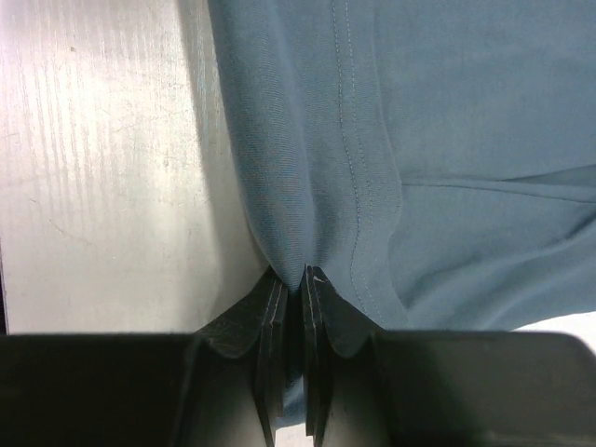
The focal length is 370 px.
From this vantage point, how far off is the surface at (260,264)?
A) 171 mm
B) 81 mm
A
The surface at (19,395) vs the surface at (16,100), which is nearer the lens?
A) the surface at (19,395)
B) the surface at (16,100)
A
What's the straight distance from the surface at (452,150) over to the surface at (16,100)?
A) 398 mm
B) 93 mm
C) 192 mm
C
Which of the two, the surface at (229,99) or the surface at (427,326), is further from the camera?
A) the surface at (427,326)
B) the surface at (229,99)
A
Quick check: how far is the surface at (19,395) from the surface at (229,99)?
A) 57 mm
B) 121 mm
B
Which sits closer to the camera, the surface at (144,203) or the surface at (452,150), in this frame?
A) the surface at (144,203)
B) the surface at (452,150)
A
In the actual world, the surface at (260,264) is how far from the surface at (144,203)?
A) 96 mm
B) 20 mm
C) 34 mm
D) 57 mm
D
